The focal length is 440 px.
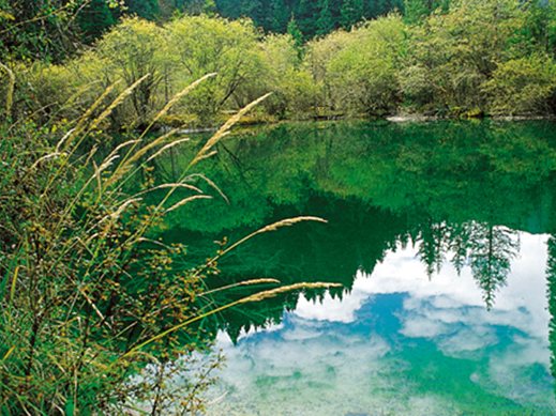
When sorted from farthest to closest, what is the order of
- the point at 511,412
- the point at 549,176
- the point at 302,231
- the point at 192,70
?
the point at 192,70 > the point at 549,176 > the point at 302,231 > the point at 511,412

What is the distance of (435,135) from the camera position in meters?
21.0

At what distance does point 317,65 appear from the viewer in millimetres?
41502

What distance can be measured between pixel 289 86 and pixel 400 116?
362 inches

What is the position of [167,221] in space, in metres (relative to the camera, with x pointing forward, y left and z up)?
(8.04, 2.03, -0.26)

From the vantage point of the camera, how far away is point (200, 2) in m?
79.4

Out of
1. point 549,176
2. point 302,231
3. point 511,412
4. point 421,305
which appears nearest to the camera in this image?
point 511,412

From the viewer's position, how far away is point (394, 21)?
141ft

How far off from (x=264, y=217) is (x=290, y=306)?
376cm

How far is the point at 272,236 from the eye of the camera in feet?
22.9

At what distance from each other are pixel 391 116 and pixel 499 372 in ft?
118

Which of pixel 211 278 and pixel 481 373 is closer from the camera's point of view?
pixel 481 373

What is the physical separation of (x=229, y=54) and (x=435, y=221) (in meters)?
26.6

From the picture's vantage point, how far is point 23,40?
9.21ft

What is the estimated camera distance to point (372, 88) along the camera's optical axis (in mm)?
36107

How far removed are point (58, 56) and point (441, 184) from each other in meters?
9.23

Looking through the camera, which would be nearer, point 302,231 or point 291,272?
point 291,272

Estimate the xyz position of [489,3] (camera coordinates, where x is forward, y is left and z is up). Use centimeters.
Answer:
(3117, -1460, 1418)

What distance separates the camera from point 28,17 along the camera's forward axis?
297 centimetres

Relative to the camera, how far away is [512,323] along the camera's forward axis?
13.1 ft

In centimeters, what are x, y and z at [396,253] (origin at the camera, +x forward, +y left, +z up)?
(623, -166, -64)

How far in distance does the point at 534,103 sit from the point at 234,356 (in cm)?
2832

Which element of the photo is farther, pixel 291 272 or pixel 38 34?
pixel 291 272
